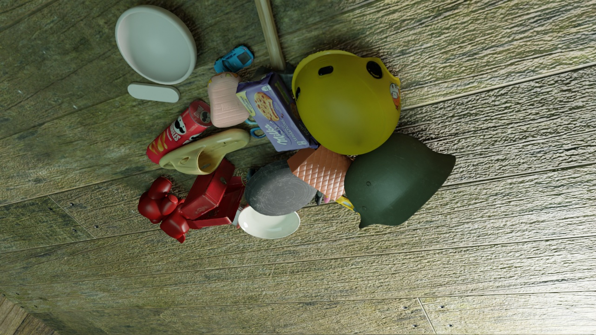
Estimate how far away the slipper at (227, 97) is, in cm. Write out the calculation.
Edge pixels: (219, 73), (232, 126)
Physical size across the line of sight ~ 12.5 cm
Size in pixels = sqrt((232 - 219)**2 + (126 - 73)**2) = 55 px
Focal length ~ 430 px
Depth = focal length * physical size / size in pixels = 430 * 12.5 / 55 = 97.7 cm
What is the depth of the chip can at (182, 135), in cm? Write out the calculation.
Edge pixels: (151, 161), (208, 105)
Physical size across the line of sight ~ 20.7 cm
Size in pixels = sqrt((208 - 151)**2 + (161 - 105)**2) = 80 px
Depth = focal length * physical size / size in pixels = 430 * 20.7 / 80 = 111.3 cm
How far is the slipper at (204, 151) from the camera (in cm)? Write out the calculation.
Edge pixels: (162, 167), (249, 134)
Physical size across the line of sight ~ 24.1 cm
Size in pixels = sqrt((249 - 162)**2 + (167 - 134)**2) = 93 px
Depth = focal length * physical size / size in pixels = 430 * 24.1 / 93 = 111.4 cm
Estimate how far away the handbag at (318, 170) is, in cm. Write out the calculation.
Edge pixels: (298, 150), (344, 193)
Physical size across the line of sight ~ 15.2 cm
Size in pixels = sqrt((344 - 298)**2 + (193 - 150)**2) = 63 px
Depth = focal length * physical size / size in pixels = 430 * 15.2 / 63 = 103.7 cm
